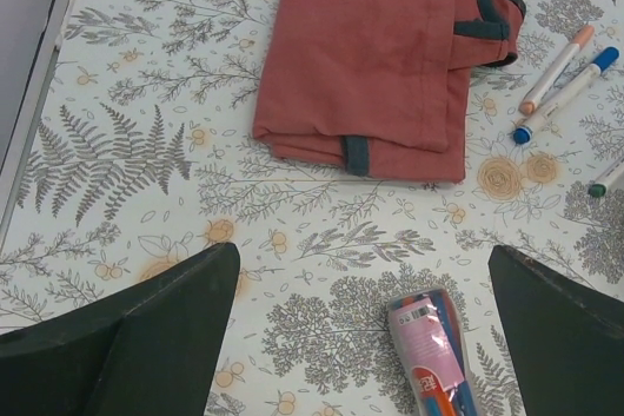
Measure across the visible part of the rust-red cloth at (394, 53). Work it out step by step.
Actual span ≈ 16.9 cm
Edge pixels: (274, 28), (470, 70)
Apparent span = sqrt((470 - 274)^2 + (70 - 28)^2) = 200 px
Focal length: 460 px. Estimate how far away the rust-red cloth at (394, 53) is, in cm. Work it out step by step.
Depth = focal length * actual span / apparent span = 460 * 16.9 / 200 = 38.9 cm
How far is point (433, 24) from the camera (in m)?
0.390
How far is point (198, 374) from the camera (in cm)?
11.7
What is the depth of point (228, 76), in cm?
39.3
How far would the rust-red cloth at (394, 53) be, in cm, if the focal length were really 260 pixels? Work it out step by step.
Depth = focal length * actual span / apparent span = 260 * 16.9 / 200 = 22.0 cm
